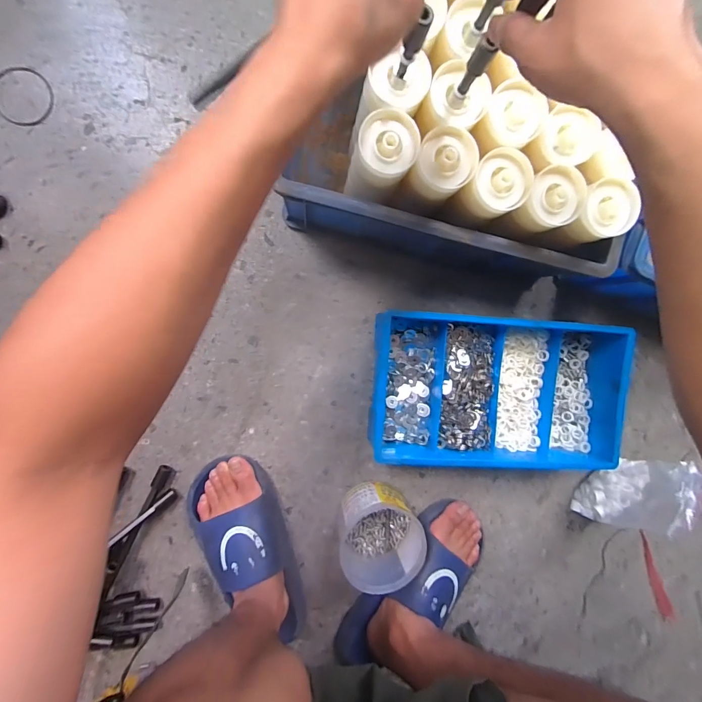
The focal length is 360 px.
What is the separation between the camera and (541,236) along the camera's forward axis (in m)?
0.41

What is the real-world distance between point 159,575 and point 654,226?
69.6 cm

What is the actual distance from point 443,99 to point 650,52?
209mm

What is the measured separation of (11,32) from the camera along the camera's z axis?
1.498 feet

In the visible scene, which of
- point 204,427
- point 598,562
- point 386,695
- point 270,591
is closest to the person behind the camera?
point 386,695

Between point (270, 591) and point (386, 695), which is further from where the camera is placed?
point (270, 591)

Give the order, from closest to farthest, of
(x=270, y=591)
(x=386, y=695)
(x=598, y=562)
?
1. (x=386, y=695)
2. (x=270, y=591)
3. (x=598, y=562)

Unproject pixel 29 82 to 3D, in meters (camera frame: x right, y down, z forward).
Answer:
(-0.412, -0.344, 0.461)

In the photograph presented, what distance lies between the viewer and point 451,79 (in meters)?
0.35

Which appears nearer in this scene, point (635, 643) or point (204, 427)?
point (204, 427)

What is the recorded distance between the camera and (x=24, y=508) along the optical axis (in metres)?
0.14

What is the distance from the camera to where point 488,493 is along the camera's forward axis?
0.57m

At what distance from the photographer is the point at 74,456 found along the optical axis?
160mm

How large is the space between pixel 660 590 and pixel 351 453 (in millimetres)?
605

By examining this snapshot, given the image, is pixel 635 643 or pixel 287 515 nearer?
pixel 287 515

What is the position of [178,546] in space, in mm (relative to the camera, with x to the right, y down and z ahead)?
(-255, 287, 529)

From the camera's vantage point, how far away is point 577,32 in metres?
0.20

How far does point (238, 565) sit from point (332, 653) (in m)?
0.26

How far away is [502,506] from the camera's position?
0.58 m

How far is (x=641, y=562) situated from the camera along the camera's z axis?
24.36 inches

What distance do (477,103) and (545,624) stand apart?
0.78 m

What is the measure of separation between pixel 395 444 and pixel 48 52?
68.9 centimetres

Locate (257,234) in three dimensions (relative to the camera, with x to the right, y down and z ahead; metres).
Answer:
(-0.131, -0.164, 0.504)
